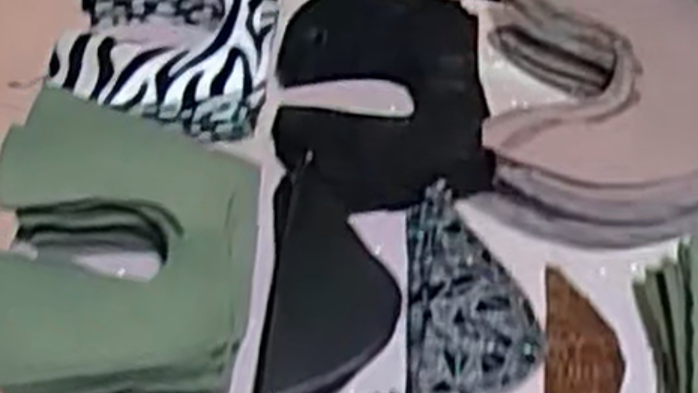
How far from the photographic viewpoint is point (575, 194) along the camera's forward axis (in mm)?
656

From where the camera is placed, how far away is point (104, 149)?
0.612 meters

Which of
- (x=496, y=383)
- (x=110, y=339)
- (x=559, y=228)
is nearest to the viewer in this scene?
(x=110, y=339)

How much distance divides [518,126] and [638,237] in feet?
0.314

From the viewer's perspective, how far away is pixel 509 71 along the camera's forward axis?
2.459ft

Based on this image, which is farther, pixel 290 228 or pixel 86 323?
pixel 290 228

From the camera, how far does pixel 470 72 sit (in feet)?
2.307

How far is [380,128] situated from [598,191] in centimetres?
13.3

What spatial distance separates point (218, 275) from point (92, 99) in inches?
5.47

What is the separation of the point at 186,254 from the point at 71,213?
74 millimetres

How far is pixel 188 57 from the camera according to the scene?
2.161ft

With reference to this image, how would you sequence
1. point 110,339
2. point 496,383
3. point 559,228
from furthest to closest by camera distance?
point 559,228 > point 496,383 > point 110,339

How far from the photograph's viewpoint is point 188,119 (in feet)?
2.157

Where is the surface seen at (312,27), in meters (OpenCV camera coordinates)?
(-0.024, -0.112, 0.723)

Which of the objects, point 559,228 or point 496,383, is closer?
point 496,383

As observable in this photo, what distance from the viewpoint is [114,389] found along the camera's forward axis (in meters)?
0.540

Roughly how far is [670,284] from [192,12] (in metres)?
0.345

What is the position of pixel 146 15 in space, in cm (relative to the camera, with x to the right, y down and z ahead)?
(-13.8, -12.4, 73.4)

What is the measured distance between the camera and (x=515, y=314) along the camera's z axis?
63.4cm

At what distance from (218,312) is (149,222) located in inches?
3.17

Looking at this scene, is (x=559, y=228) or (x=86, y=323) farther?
(x=559, y=228)

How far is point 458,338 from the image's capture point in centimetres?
61.5

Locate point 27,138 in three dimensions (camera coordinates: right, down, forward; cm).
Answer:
(-18.0, -3.2, 59.8)
